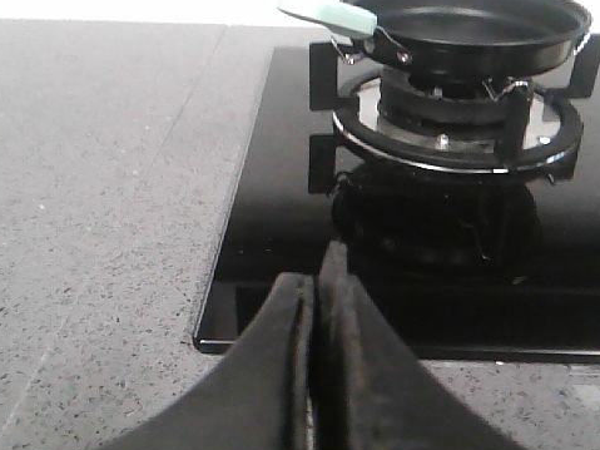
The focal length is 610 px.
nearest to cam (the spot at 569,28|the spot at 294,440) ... The spot at 294,440
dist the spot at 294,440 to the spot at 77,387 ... 20.0 cm
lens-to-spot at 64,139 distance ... 44.1 cm
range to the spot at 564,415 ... 23.4 cm
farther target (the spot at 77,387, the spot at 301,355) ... The spot at 77,387
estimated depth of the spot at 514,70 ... 34.6 cm
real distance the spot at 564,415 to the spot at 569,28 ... 27.5 cm
